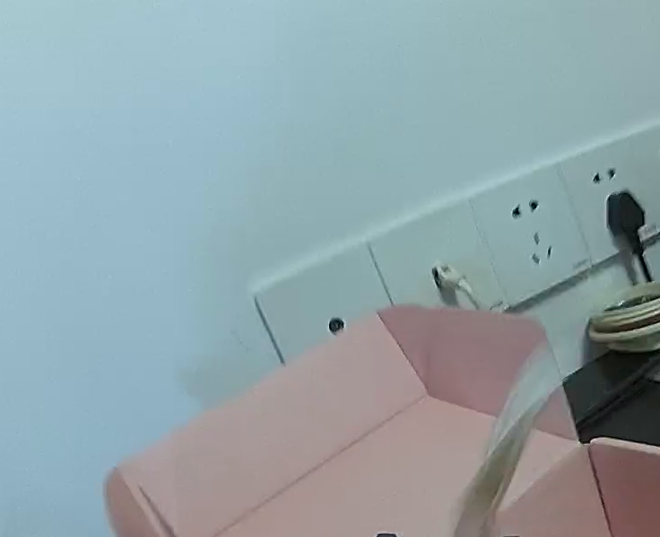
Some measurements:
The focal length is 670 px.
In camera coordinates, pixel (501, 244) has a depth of 49.4 cm.
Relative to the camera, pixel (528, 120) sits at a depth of 51.2 cm.
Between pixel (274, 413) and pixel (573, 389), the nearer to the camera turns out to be pixel (274, 413).
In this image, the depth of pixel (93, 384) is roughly 42.0 cm.
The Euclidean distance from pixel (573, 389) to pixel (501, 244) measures 12.1 cm.
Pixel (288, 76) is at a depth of 46.2 cm.
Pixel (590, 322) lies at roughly 50.7 cm from the camera.
